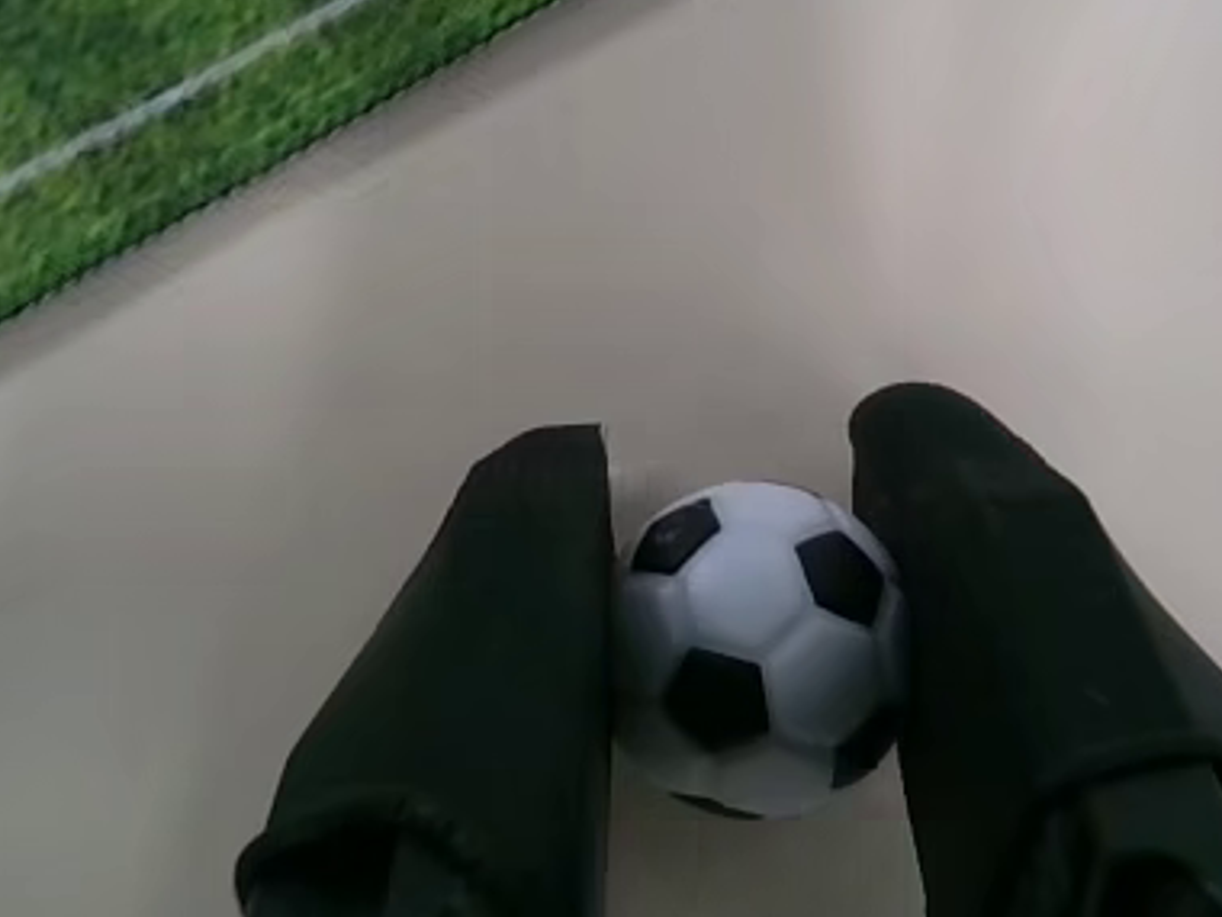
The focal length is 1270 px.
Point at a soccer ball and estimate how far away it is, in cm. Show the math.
Location: (763, 645)
Edges: (757, 815), (765, 483)
Apparent size = sqrt((765 - 757)**2 + (815 - 483)**2) = 332 px
Real size ~ 2.1 cm
Depth = focal length * real size / apparent size = 1270 * 2.1 / 332 = 8.0 cm
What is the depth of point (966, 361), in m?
0.11
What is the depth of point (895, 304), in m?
0.12
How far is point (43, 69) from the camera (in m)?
0.12
